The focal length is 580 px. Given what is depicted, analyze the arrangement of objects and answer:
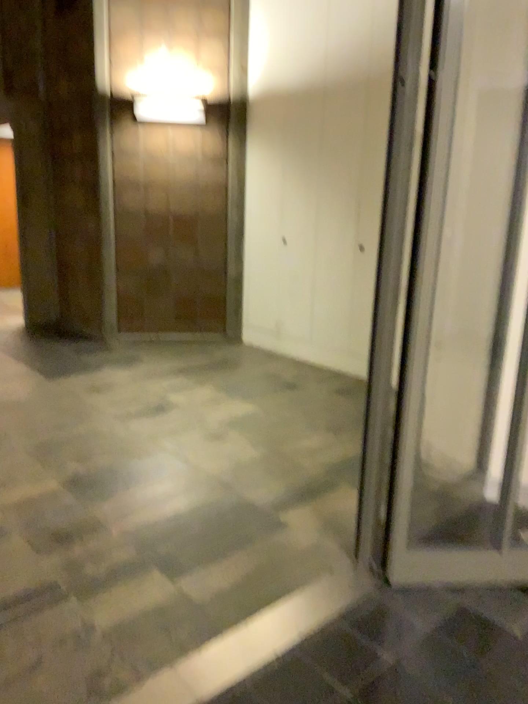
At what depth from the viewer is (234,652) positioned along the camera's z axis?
1.76 meters

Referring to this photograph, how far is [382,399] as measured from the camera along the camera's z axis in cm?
203

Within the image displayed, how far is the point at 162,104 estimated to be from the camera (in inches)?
190

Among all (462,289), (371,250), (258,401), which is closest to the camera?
(462,289)

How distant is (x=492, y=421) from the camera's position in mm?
2045

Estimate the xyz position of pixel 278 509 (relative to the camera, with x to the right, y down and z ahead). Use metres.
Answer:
(0.07, 0.73, 2.61)

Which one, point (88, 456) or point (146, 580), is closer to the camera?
point (146, 580)

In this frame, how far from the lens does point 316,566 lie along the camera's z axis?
2.20 meters

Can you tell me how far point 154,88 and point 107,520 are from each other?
12.1 feet

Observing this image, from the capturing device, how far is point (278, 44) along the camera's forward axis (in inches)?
191

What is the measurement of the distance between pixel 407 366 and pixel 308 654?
95 cm

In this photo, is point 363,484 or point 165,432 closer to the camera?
point 363,484

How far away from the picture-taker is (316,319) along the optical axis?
496cm

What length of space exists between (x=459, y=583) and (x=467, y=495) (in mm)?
568

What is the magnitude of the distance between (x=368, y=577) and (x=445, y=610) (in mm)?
285

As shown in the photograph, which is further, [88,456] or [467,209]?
[88,456]

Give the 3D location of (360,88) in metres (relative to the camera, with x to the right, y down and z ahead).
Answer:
(0.71, -1.87, 4.26)

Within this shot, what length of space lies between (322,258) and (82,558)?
10.6 feet

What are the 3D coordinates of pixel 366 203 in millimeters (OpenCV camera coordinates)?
(765, -1047, 4352)

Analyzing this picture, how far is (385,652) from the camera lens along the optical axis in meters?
1.79

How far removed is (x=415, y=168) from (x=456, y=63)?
1.09 m

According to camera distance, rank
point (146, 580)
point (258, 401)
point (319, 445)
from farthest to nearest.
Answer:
point (258, 401) → point (319, 445) → point (146, 580)

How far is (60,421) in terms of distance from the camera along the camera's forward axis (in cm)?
353
